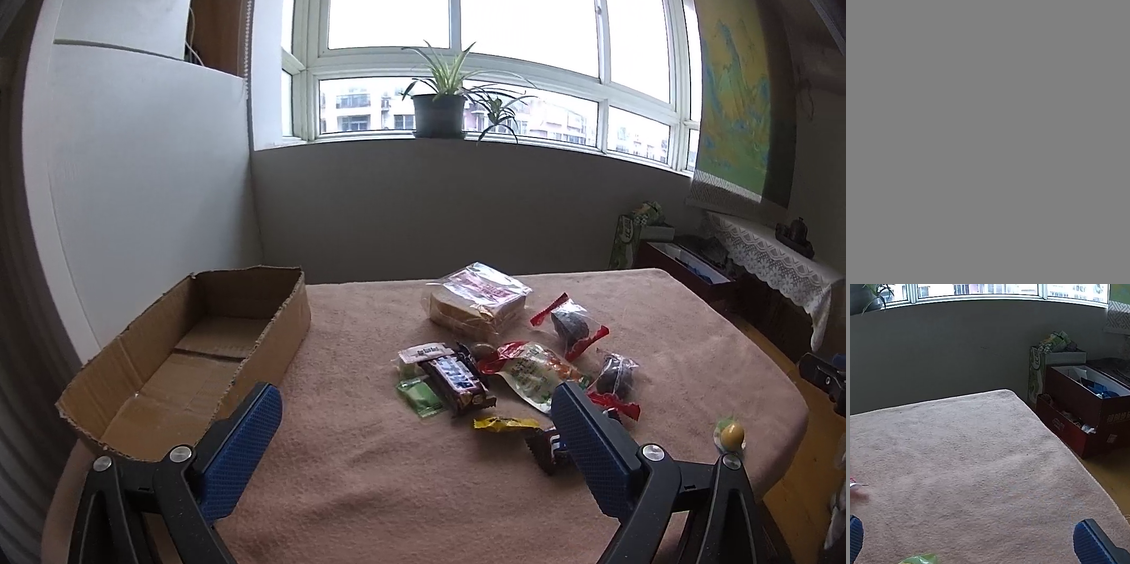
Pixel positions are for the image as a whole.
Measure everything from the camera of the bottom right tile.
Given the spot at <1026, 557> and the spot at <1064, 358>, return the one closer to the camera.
The spot at <1026, 557>.

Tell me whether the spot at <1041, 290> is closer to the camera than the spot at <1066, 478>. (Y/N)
N.

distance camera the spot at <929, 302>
780 mm.

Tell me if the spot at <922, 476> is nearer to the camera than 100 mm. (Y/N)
N.

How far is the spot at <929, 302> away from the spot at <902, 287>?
793 mm.

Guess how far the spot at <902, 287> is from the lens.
1355 mm.

